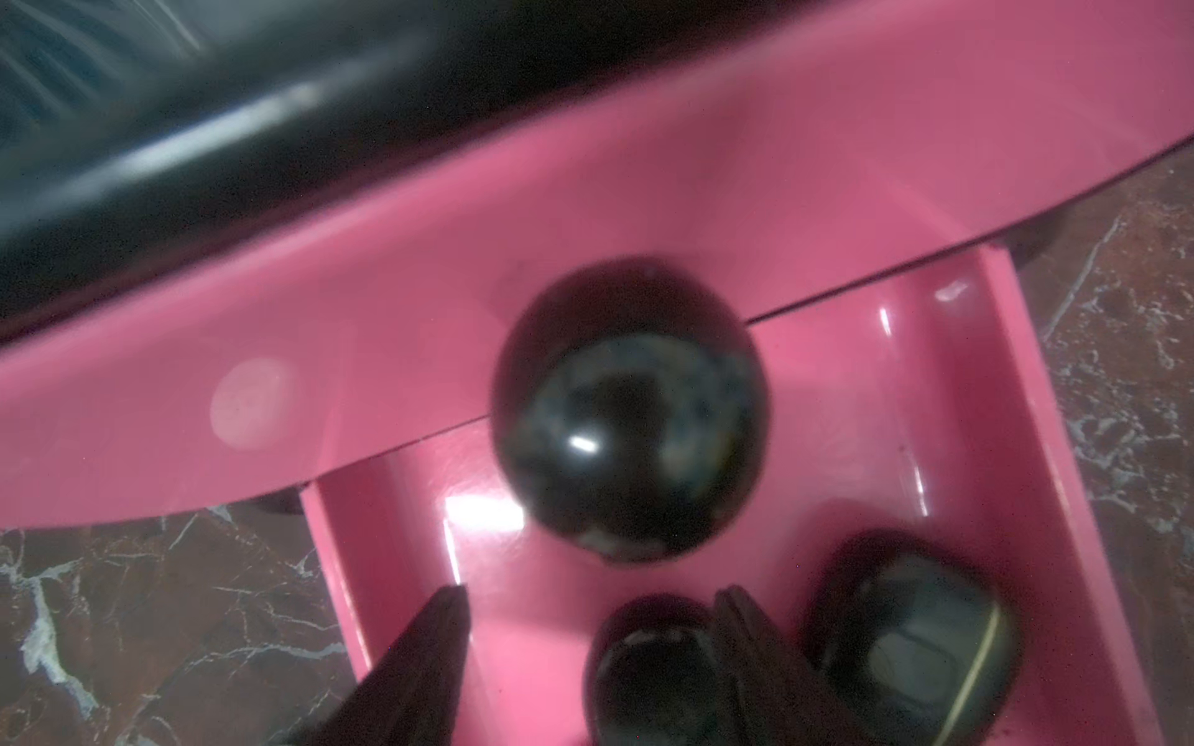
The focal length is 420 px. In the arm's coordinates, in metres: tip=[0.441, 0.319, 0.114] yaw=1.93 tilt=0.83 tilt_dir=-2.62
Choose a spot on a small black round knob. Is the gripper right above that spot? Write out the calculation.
Small black round knob: at (653, 661)
Spot straight below the gripper: (608, 587)
Offset right in the image ~ 0.012 m
Offset up in the image ~ -0.015 m
Image right, in the arm's axes = (cos(yaw), sin(yaw)) = (cos(1.93), sin(1.93)) = (-0.352, 0.936)
Image up, in the arm's axes = (-sin(yaw), cos(yaw)) = (-0.936, -0.352)
Move = offset right * image right + offset up * image up = 0.012 * (-0.352, 0.936) + (-0.015) * (-0.936, -0.352) = (0.010, 0.017) m
Target = tip + move = (0.441, 0.319) + (0.010, 0.017) = (0.451, 0.336) m
Distance to move = sqrt(0.010**2 + 0.017**2) = 0.01972 m
Lined up (within 0.02 m)? 0.01972 < 0.02, so yes
